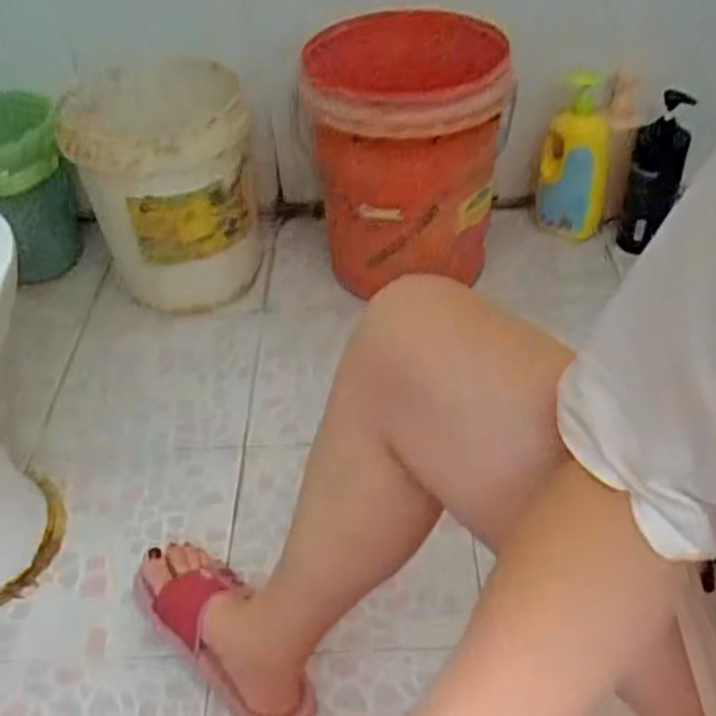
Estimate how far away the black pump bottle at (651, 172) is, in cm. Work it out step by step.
Opposite edges: (674, 88), (634, 255)
Physical size ≈ 29.5 cm
Size in the image = √((674 - 634)² + (255 - 88)²) = 172 px
Focal length ≈ 760 px
Depth = focal length · physical size / size in the image = 760 · 29.5 / 172 = 130.3 cm
